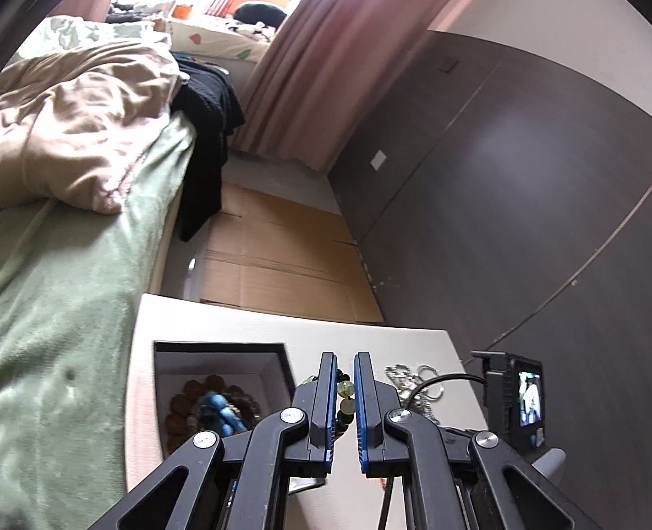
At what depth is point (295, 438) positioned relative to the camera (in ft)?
0.22

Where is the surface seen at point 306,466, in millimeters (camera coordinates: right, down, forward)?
(-6, 53, 60)

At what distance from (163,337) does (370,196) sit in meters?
1.22

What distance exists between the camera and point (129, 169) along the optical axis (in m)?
0.32

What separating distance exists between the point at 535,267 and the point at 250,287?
845mm

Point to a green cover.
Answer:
(57, 289)

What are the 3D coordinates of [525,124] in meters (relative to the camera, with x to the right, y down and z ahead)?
(0.618, -0.468, 0.649)

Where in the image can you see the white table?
[249,330]

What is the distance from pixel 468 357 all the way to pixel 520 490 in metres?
0.80

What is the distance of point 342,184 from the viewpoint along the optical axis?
156.9 centimetres

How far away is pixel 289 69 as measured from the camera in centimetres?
116.5

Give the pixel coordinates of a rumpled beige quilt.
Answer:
(67,124)

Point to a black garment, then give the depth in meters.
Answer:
[208,124], 0.617 meters

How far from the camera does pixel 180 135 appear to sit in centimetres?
48.8

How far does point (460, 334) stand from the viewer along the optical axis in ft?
2.49

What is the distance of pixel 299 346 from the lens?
28.8 cm

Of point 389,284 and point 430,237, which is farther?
point 389,284

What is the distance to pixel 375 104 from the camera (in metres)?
1.40

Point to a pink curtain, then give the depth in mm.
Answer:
(341, 51), 1132 mm

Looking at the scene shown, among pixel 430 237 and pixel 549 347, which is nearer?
pixel 549 347

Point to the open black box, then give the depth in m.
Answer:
(222, 349), 0.193 m

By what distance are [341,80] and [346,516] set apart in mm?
1615

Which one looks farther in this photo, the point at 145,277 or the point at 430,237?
the point at 430,237
